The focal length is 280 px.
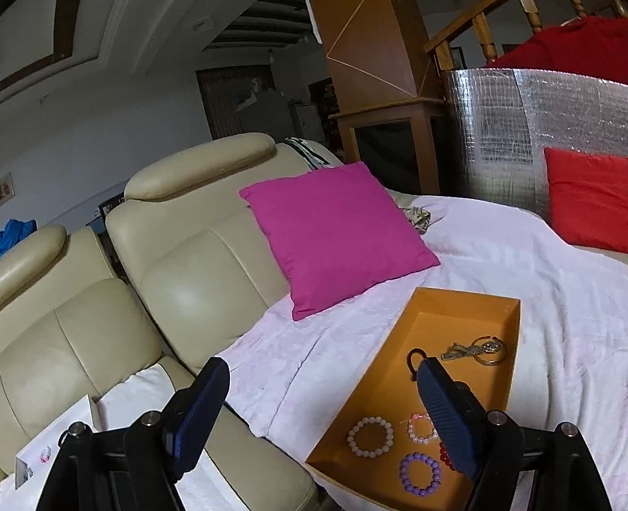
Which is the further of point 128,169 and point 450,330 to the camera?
point 128,169

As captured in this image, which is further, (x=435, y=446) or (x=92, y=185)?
(x=92, y=185)

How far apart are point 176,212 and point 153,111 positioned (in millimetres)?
3854

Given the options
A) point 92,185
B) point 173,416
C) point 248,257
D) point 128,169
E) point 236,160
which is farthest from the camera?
point 128,169

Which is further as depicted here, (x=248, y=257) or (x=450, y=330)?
(x=248, y=257)

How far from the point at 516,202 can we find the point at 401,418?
1.096 metres

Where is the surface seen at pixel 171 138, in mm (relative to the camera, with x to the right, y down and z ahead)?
(-2114, -1794, 3565)

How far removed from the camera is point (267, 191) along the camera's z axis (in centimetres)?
70.2

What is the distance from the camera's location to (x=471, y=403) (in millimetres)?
73

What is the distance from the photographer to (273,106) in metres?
4.079

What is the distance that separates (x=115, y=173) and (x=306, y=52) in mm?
3978

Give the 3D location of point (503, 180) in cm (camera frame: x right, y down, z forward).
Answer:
(80.1, -34.4, 97.7)

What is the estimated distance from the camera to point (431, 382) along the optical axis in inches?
3.62

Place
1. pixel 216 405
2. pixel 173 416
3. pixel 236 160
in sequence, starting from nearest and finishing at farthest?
pixel 173 416 → pixel 216 405 → pixel 236 160

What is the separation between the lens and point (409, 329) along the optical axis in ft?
1.566

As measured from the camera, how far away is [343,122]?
1139 mm

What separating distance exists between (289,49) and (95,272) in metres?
5.657

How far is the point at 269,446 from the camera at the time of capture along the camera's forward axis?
0.378m

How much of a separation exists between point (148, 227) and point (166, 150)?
3.680 m

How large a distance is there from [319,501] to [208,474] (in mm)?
197

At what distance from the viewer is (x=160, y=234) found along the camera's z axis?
2.200 feet

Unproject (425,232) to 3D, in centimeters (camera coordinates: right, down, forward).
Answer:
(33.1, -7.4, 79.3)

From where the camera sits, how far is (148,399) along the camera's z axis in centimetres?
46.5
